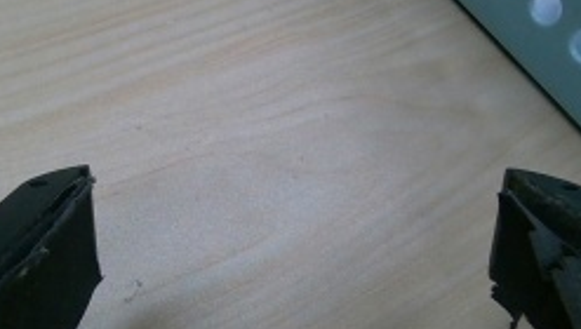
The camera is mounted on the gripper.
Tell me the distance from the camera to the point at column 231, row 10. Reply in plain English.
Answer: Depth: 16.8 cm.
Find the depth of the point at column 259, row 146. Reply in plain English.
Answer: Roughly 14.4 cm from the viewpoint.
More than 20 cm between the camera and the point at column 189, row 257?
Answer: no
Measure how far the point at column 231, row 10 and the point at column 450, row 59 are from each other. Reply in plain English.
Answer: It's about 7.2 cm.
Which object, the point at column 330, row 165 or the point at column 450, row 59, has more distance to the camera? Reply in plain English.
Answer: I'd go with the point at column 450, row 59.
